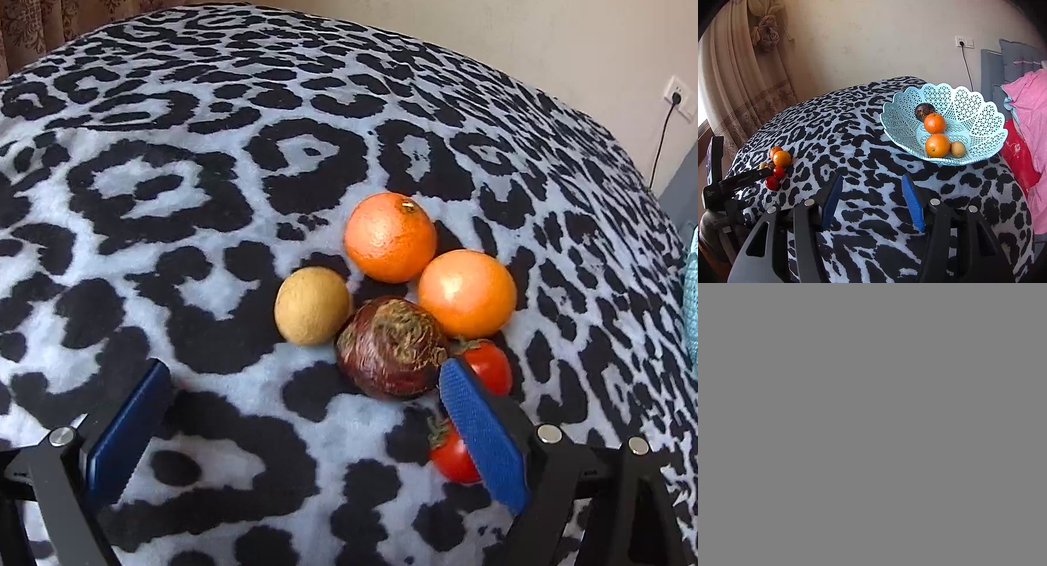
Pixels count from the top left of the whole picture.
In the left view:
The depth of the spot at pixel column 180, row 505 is 3 inches.
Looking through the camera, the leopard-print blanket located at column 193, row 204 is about 6 inches away.
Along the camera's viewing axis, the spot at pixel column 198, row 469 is 4 inches out.
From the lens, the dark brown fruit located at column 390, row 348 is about 5 inches away.
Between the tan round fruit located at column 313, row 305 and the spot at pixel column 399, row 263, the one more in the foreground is the tan round fruit located at column 313, row 305.
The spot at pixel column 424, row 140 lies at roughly 9 inches from the camera.
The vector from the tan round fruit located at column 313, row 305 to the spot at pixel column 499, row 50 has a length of 39 inches.
